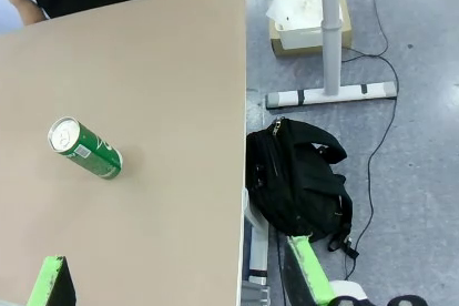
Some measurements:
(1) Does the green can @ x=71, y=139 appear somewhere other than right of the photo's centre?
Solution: yes
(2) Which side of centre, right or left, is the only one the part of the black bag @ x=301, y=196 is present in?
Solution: right
